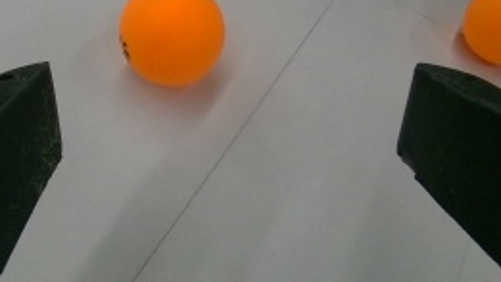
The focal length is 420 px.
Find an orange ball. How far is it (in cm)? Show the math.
Pixel: (171, 27)
Endpoints: (121, 32), (223, 32)
Apparent size = 223 - 121 = 102 px
Actual size ~ 3.6 cm
Depth = focal length * actual size / apparent size = 420 * 3.6 / 102 = 14.8 cm
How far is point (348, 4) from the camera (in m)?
0.205
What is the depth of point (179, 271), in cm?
13.5
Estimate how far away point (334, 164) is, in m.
0.160
